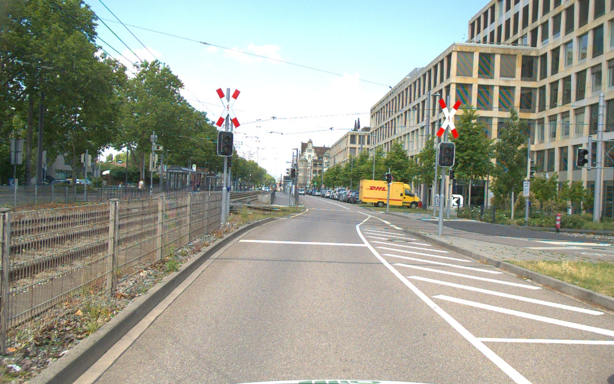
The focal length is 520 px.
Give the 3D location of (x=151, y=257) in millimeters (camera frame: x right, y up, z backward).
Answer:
(-2496, -1012, -8024)

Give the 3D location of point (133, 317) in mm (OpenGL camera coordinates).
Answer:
(-1876, -1290, -5426)

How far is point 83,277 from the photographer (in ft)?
17.4

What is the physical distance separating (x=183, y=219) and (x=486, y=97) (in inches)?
2350

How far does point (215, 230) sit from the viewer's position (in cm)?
1473

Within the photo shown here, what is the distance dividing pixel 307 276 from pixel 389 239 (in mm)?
7829

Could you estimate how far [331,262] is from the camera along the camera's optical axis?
413 inches

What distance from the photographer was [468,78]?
63.2 m

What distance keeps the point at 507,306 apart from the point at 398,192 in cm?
5017

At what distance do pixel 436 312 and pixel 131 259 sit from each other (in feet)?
13.3

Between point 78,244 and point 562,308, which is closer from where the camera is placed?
point 78,244

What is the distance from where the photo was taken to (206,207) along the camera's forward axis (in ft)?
44.0

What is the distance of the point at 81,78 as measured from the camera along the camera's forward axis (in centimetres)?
3693

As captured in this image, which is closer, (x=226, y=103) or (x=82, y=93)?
(x=226, y=103)

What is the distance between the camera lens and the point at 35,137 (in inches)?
1958

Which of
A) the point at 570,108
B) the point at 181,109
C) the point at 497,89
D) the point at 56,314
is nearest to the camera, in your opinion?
the point at 56,314

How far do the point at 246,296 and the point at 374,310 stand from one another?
181cm

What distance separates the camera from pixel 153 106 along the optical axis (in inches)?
3018

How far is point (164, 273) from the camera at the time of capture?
823 cm

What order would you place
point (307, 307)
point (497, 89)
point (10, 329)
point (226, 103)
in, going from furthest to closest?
1. point (497, 89)
2. point (226, 103)
3. point (307, 307)
4. point (10, 329)

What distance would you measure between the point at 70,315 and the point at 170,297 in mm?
1847

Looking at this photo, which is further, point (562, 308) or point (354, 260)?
point (354, 260)

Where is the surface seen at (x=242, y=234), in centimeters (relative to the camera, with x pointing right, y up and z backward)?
(-213, -134, -1596)
